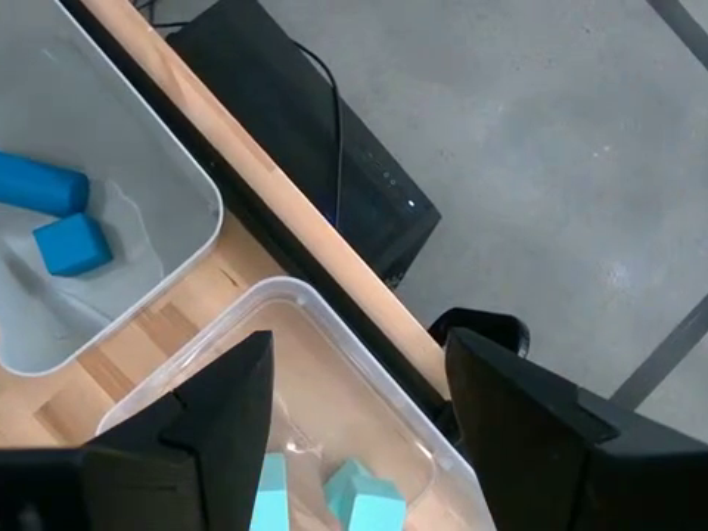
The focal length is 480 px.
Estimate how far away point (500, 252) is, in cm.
122.1
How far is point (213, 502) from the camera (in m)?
0.067
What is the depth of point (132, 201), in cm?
32.2
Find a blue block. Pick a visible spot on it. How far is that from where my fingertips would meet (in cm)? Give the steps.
Where the fingertips would meet: at (367, 348), depth ≈ 10.9 cm
Blue block: at (24, 183), depth ≈ 28.8 cm
Ahead = object depth - fingertip depth = 28.8 - 10.9 = 17.9 cm
Right of the fingertips ≈ -19.0 cm
Down from the fingertips ≈ -6.9 cm
Distance = √(ahead² + right² + down²) = √(17.9² + (-19.0)² + (-6.9)²) = 27.0 cm
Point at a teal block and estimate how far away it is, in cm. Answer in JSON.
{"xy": [270, 509], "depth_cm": 26.0}
